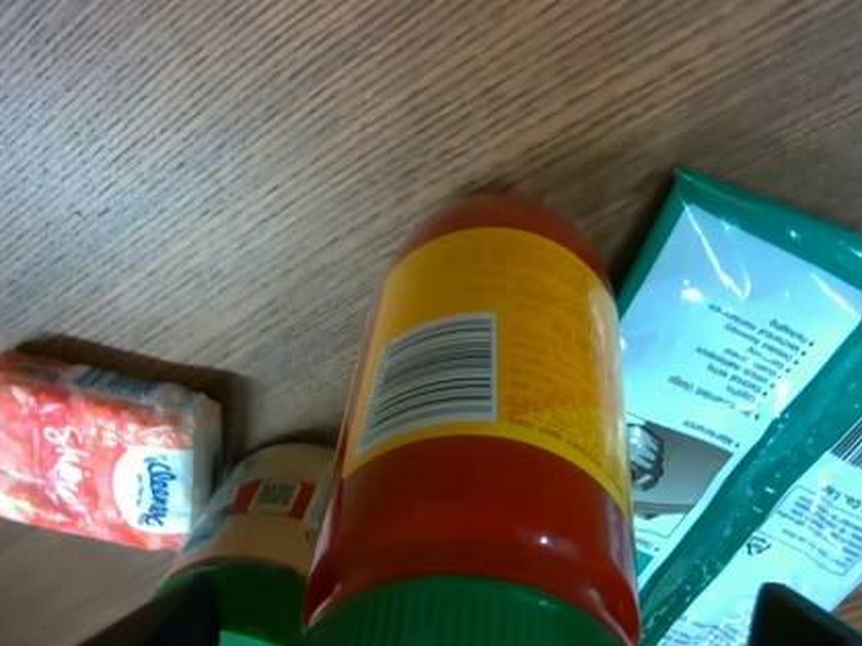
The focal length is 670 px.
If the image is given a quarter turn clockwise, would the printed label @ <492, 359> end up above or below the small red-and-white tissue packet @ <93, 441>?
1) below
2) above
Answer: 1
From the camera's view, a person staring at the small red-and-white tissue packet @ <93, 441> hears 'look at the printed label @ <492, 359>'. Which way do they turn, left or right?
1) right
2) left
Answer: 1
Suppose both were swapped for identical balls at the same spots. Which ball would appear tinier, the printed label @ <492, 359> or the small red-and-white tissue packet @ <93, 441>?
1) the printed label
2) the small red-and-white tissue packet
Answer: 2
